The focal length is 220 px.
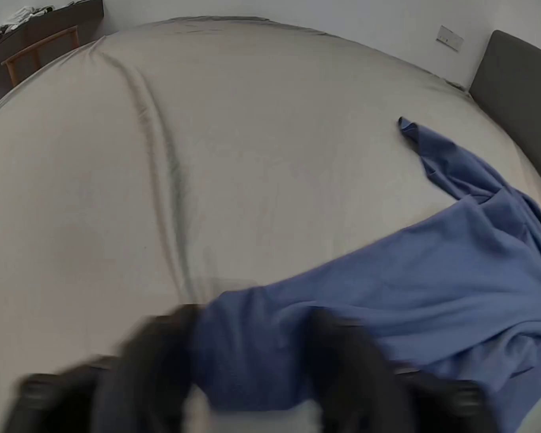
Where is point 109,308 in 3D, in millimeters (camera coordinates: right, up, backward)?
(-89, -53, -99)

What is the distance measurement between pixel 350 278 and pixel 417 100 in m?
0.502

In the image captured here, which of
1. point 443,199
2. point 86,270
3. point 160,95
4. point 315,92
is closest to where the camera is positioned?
point 86,270

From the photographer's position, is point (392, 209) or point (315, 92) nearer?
point (392, 209)

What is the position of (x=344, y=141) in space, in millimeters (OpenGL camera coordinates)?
(79, 79, -224)

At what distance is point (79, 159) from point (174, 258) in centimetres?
15.1

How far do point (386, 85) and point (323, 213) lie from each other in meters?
0.446

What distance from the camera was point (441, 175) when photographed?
21.8cm

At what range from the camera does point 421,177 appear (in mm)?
215

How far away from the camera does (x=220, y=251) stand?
133mm

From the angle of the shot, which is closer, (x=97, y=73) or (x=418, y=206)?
(x=418, y=206)

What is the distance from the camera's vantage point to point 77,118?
198 mm

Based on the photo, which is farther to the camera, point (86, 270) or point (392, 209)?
point (392, 209)

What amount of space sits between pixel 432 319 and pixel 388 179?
5.19 inches

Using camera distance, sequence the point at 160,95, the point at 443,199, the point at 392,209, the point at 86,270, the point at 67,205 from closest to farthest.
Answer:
the point at 86,270 → the point at 67,205 → the point at 392,209 → the point at 443,199 → the point at 160,95

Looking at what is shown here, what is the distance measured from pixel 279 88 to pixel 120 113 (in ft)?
0.706

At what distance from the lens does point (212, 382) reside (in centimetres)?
9.4

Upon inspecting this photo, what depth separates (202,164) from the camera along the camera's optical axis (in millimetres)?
173

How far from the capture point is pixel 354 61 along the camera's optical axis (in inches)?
20.29

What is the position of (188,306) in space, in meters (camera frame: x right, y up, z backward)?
(-0.044, -0.049, -0.111)

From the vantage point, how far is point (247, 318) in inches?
4.61

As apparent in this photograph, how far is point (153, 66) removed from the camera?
313 mm

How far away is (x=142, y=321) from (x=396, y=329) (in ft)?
0.525
